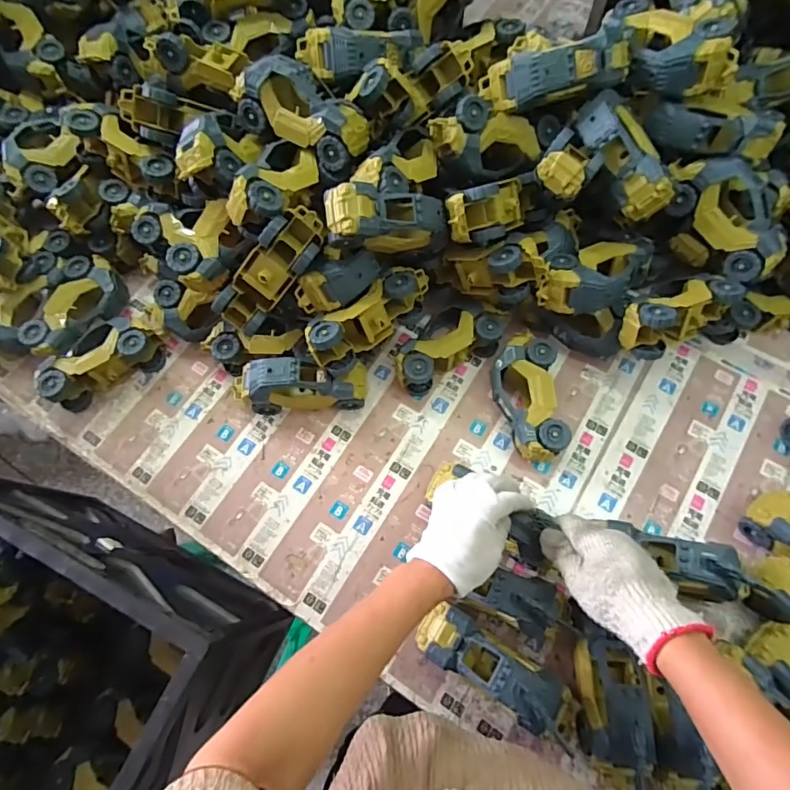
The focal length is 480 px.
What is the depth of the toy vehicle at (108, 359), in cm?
65.8
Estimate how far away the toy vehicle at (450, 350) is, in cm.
65.0
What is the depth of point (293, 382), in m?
0.589
